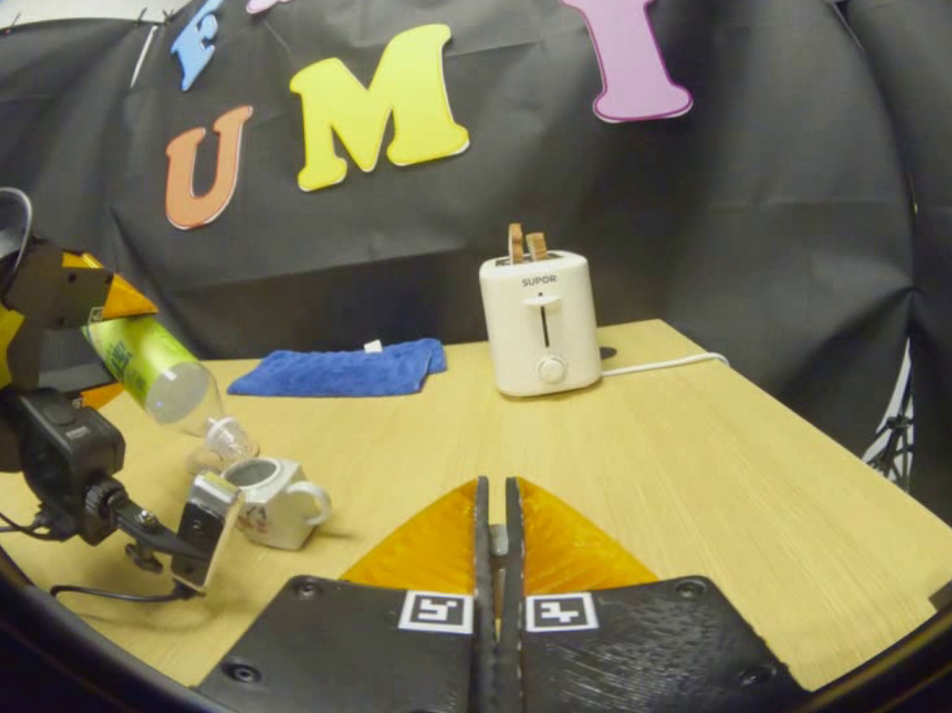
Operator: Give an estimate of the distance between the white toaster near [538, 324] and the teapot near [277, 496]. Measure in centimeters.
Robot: 31.4 centimeters.
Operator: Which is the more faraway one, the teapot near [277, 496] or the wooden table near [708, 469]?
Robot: The wooden table.
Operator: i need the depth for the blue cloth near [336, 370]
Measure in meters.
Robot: 0.595 meters.
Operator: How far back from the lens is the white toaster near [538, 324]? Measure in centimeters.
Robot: 43.8 centimeters.
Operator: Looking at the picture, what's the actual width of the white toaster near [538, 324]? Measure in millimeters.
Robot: 119 millimeters.
